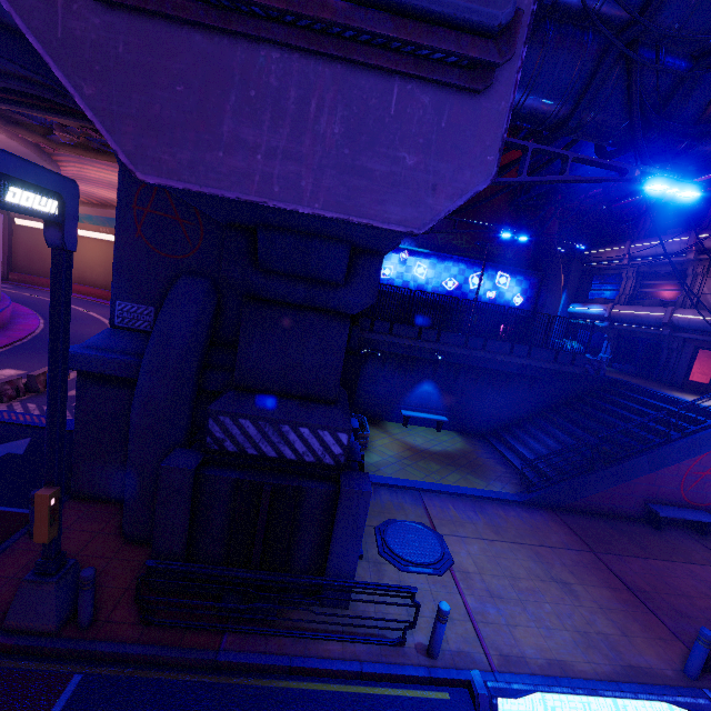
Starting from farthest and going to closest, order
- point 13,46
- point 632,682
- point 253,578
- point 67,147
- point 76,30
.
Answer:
point 67,147 → point 13,46 → point 632,682 → point 253,578 → point 76,30

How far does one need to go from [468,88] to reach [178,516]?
313 inches

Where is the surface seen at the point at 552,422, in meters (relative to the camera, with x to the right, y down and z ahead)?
(10.16, 3.46, 18.31)

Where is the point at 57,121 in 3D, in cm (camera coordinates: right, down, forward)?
(-1124, -881, 1339)

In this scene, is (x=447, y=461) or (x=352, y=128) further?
(x=447, y=461)

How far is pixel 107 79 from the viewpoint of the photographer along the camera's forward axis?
3.62 metres

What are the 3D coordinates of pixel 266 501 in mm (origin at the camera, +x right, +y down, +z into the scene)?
(-1688, 2758, 6711)

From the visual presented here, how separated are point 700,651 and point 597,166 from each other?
9.49 meters

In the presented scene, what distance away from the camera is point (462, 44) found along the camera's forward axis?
3109 millimetres

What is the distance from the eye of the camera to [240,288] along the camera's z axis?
680 cm

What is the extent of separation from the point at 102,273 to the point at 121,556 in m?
50.4

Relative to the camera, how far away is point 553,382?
19109mm

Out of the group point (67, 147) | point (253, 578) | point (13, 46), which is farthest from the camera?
point (67, 147)

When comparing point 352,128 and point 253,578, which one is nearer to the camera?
point 352,128

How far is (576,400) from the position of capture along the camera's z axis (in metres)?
19.4

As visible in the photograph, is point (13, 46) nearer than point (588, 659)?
No

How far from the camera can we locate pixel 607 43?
619 centimetres

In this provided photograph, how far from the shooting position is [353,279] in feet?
22.3

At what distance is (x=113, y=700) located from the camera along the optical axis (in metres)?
5.35

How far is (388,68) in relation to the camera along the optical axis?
11.5 ft

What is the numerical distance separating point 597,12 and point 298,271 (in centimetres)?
616

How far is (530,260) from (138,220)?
26416 millimetres

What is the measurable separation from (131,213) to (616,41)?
31.7 ft
